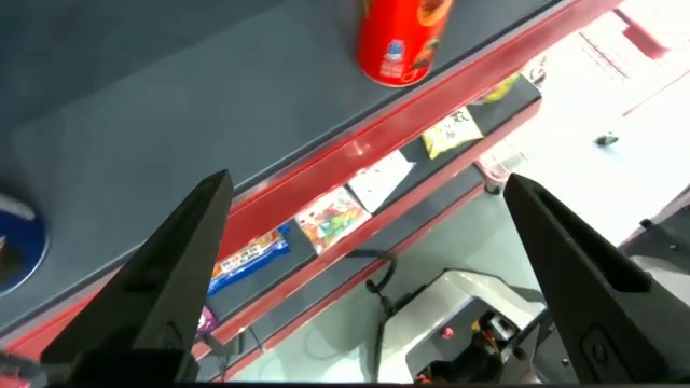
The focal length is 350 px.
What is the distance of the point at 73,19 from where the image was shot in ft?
1.030

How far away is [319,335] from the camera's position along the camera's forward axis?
44.82 inches

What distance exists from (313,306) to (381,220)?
1.490ft

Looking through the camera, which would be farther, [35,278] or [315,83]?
[315,83]

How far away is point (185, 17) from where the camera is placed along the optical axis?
1.048 ft

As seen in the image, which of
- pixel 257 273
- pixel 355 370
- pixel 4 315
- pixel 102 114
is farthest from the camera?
pixel 355 370

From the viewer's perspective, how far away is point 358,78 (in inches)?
11.75

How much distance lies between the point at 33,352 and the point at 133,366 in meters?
0.235

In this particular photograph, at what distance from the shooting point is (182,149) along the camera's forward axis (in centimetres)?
26.5

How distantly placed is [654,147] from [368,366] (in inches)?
56.65

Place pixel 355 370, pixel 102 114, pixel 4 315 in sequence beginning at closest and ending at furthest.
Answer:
pixel 4 315
pixel 102 114
pixel 355 370

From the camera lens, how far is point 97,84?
287 millimetres

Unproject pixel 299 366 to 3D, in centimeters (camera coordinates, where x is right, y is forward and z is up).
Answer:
(-14.7, 110.9, -53.0)

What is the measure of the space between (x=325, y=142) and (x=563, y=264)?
0.664ft

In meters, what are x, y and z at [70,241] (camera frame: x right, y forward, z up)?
(-0.184, 0.233, -0.029)

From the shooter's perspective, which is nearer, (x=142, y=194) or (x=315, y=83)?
(x=142, y=194)

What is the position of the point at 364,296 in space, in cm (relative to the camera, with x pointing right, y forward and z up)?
(6.4, 117.8, -32.6)

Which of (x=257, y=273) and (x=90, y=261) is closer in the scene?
(x=90, y=261)

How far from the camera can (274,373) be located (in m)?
1.094

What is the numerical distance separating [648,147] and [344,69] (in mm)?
1674

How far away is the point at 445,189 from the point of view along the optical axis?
1.191 m

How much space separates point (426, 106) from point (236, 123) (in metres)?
0.161

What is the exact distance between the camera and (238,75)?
295mm
